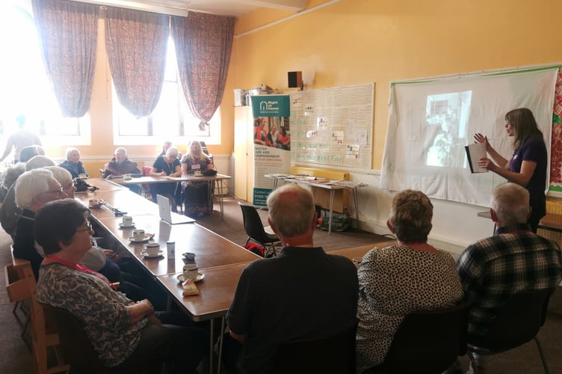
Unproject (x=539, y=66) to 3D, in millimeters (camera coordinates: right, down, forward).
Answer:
(2537, -1178, 4320)

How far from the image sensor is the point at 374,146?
252 inches

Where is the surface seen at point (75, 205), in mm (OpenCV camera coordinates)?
(-882, 79, 1891)

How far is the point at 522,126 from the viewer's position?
359 cm

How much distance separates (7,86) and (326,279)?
855 centimetres

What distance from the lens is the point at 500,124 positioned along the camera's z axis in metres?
4.69

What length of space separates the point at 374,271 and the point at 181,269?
117 centimetres

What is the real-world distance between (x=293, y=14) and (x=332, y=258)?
7039mm

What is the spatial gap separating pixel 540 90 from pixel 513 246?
3.02 meters

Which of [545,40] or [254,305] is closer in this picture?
[254,305]

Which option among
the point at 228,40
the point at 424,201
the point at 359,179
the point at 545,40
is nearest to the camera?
the point at 424,201

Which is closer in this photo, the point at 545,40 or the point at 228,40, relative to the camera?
the point at 545,40

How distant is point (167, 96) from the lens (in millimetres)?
9664

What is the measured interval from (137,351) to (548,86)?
4309 mm

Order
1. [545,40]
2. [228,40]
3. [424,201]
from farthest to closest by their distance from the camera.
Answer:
[228,40]
[545,40]
[424,201]

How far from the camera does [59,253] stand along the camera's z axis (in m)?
1.81

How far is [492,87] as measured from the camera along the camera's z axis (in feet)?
15.6

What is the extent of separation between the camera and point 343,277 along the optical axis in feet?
5.29

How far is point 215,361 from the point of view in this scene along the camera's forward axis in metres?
2.72

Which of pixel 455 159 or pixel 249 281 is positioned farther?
pixel 455 159

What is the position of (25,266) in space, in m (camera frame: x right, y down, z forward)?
(-1.31, 0.41, 2.25)

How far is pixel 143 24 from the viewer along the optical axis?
28.6 feet

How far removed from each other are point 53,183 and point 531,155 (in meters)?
3.56
